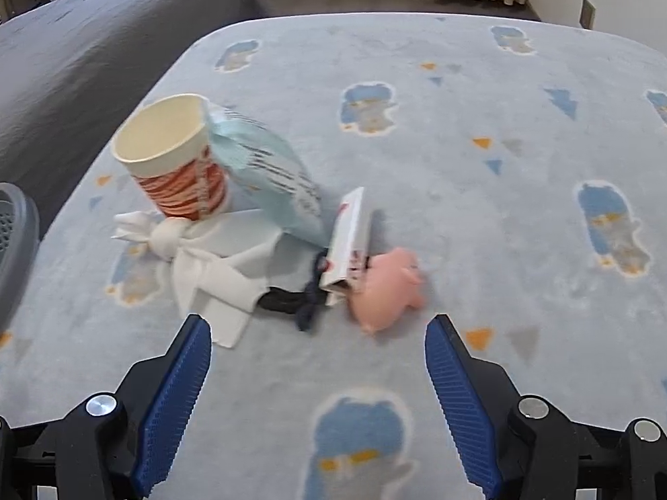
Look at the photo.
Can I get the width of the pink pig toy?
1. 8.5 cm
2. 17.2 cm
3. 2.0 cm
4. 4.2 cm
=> 4.
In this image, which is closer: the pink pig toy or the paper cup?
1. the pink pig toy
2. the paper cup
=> 1.
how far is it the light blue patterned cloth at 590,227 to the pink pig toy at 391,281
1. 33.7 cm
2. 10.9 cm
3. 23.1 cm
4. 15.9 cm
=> 4.
